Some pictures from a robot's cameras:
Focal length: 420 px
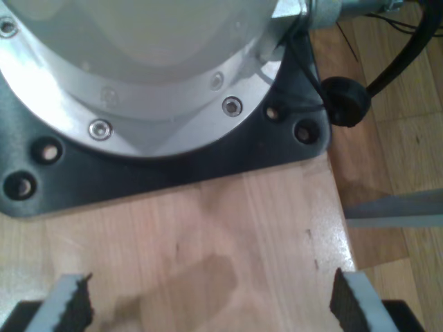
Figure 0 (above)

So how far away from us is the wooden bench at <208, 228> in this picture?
18.7 cm from the camera.
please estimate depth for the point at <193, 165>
The depth is 16.5 cm.
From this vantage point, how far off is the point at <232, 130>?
Around 17.3 cm.
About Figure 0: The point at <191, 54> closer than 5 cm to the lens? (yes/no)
No.
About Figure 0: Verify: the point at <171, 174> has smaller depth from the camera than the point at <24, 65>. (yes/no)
No.
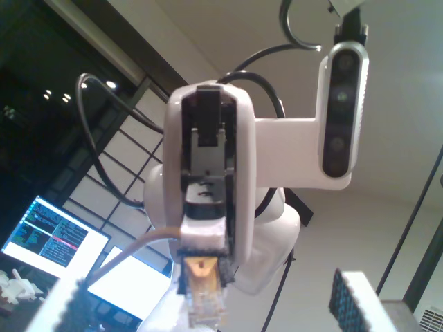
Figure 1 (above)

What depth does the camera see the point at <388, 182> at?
Approximately 367.7 cm.
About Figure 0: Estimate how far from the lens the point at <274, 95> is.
It's roughly 17.7 cm from the lens.
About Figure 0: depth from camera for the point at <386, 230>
About 102.0 cm.
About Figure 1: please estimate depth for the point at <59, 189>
It's roughly 332.2 cm from the lens.
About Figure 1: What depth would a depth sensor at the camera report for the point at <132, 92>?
373.4 cm from the camera.
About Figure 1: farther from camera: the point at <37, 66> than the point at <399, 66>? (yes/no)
Yes.
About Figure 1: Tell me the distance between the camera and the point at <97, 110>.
Approximately 347.7 cm.
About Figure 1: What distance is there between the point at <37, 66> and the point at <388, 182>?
About 300.3 cm.
